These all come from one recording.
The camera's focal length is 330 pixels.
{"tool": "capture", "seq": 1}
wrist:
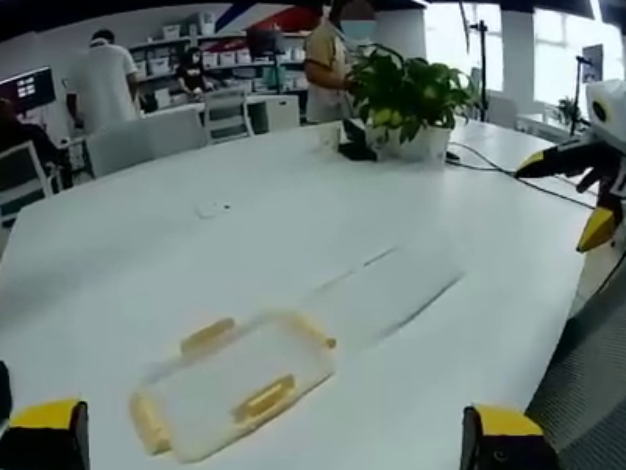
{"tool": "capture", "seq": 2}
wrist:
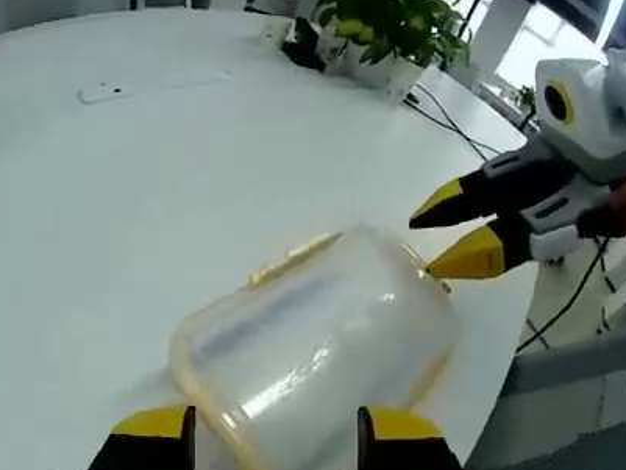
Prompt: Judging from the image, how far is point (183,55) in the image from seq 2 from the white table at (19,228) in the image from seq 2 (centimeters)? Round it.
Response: 47

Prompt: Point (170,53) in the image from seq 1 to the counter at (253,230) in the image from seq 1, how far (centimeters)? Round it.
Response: 570

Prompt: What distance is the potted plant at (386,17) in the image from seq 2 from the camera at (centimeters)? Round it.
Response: 59

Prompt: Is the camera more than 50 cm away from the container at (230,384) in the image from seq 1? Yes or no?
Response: no

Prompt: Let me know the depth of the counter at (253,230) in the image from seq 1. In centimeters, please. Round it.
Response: 55

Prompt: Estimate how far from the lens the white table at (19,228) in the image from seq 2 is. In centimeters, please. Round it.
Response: 20

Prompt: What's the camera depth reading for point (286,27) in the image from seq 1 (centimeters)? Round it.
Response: 552

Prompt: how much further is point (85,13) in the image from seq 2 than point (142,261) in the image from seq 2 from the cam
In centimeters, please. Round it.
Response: 40

